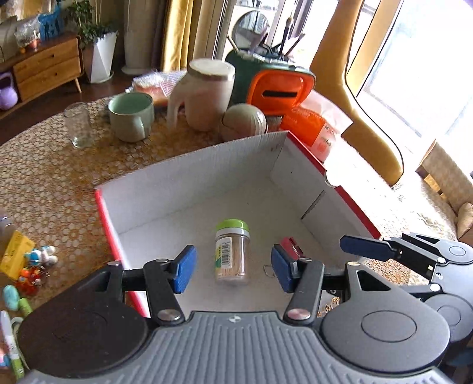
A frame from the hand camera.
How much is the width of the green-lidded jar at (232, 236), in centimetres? 4.0 centimetres
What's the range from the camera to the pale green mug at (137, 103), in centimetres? Looks like 36.9 centimetres.
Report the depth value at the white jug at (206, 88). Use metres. That's 0.352 metres.
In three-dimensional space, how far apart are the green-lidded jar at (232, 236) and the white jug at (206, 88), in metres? About 0.256 metres.
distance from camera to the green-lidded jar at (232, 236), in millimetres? Depth: 268 millimetres.
